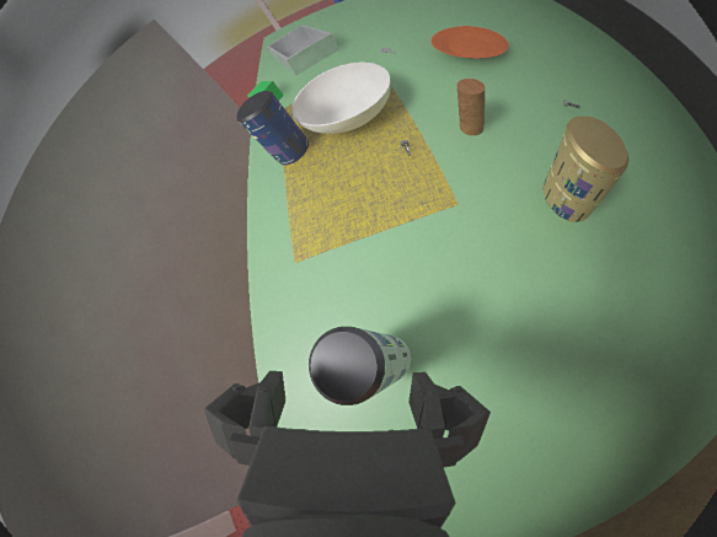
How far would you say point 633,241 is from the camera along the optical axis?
8.34 inches

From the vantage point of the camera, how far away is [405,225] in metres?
0.321

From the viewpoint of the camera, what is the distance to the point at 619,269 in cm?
21.4

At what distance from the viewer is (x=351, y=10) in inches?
23.34

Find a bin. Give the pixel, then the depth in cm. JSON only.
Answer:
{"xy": [299, 42], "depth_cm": 58.3}

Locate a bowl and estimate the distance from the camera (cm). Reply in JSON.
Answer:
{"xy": [342, 97], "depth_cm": 42.3}

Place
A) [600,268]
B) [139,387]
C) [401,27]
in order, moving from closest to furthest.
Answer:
1. [600,268]
2. [139,387]
3. [401,27]

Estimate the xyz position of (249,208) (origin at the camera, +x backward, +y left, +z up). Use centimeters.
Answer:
(-42.1, 18.5, 10.2)

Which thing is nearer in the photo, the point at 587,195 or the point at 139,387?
the point at 587,195

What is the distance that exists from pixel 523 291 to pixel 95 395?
656 mm

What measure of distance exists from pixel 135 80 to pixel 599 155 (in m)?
1.011

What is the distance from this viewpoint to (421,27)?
17.64 inches

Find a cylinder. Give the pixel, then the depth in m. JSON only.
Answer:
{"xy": [471, 106], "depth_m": 0.275}

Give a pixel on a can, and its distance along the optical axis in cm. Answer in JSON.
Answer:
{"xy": [356, 364], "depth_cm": 15.9}

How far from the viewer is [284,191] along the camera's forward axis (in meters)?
0.404

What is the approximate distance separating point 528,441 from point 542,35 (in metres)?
0.763

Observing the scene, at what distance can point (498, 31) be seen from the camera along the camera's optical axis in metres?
0.376

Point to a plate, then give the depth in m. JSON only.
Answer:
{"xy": [469, 42], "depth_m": 0.382}

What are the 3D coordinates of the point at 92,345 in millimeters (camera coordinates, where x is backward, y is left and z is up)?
(-291, 465, -140)

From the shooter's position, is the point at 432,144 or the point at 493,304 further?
the point at 432,144

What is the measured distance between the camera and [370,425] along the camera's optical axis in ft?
0.870

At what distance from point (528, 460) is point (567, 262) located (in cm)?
22.4
